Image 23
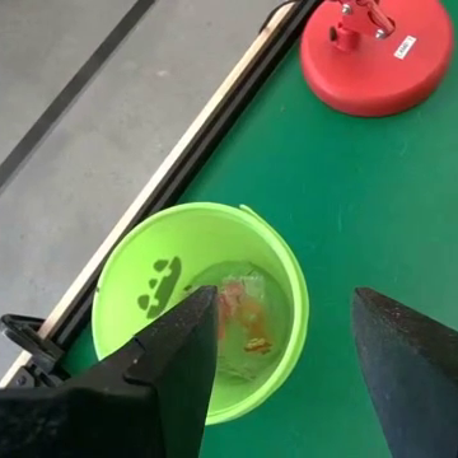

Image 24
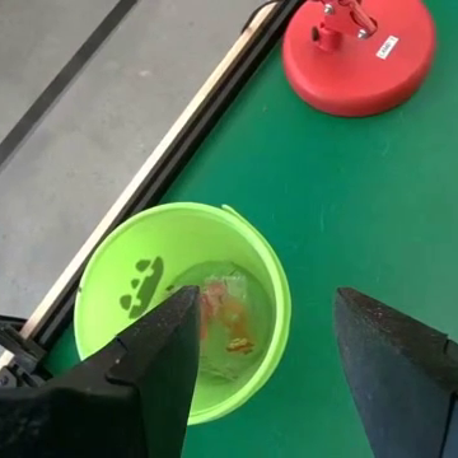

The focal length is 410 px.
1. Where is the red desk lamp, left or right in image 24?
right
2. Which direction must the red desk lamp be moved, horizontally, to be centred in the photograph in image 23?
left
